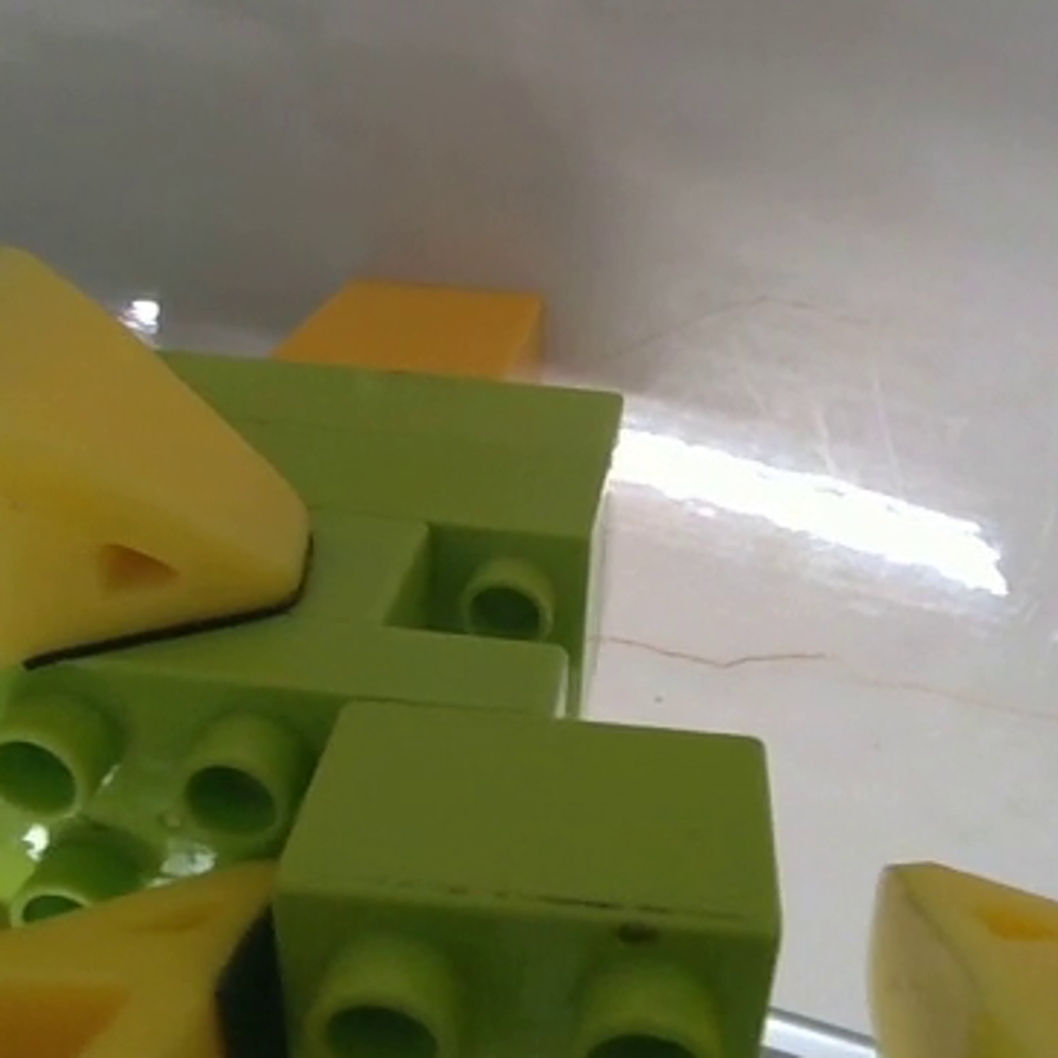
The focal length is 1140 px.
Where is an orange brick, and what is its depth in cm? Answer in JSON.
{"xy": [413, 328], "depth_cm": 16.6}
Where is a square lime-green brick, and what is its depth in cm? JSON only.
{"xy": [529, 894], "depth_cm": 7.1}
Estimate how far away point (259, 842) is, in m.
0.088
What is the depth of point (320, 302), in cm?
18.5
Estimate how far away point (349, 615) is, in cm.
9.6
